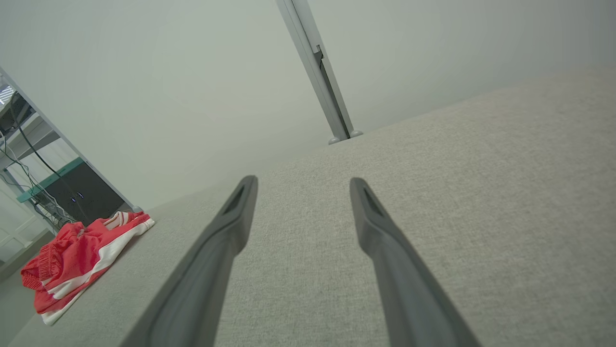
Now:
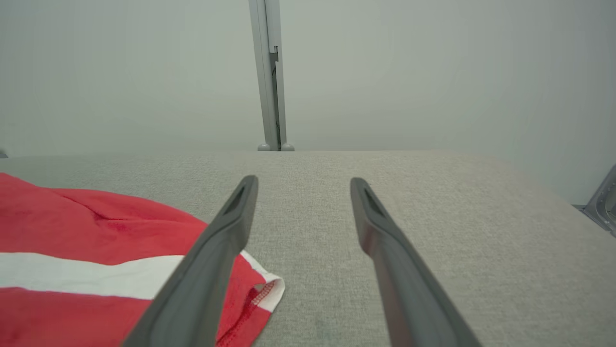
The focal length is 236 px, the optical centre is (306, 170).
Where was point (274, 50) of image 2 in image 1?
[317, 49]
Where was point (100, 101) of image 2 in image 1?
[196, 147]
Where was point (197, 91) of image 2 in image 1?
[264, 112]
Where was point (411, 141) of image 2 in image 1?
[488, 83]
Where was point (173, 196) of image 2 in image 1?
[281, 198]
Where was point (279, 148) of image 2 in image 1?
[348, 137]
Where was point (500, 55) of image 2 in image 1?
out of view
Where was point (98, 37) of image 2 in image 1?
[180, 98]
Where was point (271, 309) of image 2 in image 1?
hidden
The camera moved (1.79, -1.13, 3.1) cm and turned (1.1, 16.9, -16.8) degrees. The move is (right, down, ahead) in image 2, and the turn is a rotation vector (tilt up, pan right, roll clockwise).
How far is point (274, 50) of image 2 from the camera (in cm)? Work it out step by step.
Match in image 1: (317, 49)
Lens distortion: small
With the camera's turn undone = (317, 49) rotated by (-1.1, -16.9, 16.8) degrees = (282, 52)
Parallax in x = 282 − 274 = 8 px, too small to triangulate
Depth by eye ≈ 57.1 cm
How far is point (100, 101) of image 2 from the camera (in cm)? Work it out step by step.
Match in image 1: (196, 147)
Lens distortion: too large to triangulate
Depth by eye ≈ 65.5 cm
